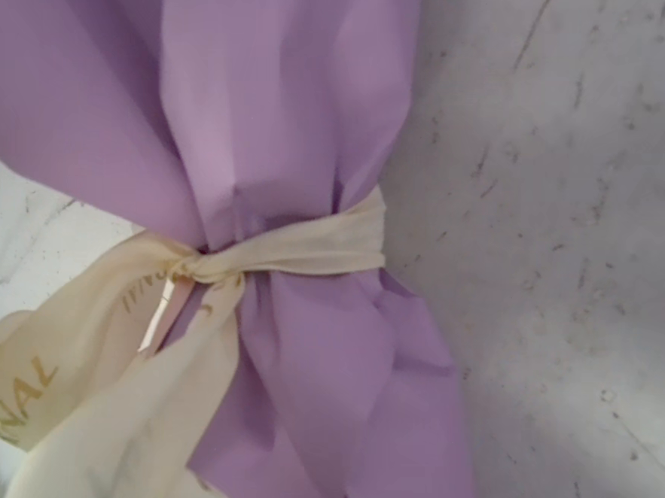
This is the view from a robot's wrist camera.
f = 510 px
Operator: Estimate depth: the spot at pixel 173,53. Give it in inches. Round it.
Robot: Close to 3 inches.
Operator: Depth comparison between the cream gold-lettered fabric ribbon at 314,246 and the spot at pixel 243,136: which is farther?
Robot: The cream gold-lettered fabric ribbon at 314,246, I'd say.
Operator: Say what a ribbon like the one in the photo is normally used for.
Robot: tying and decorating gifts or bouquets
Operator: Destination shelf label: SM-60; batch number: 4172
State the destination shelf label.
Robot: SM-60
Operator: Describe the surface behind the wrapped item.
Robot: a pale surface with dark scuff marks
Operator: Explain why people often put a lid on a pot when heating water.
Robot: A lid traps heat and steam, so the water boils faster and uses less energy.
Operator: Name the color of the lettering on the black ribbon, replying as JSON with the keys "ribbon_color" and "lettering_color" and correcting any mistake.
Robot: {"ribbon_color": "cream, not black", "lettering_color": "gold"}
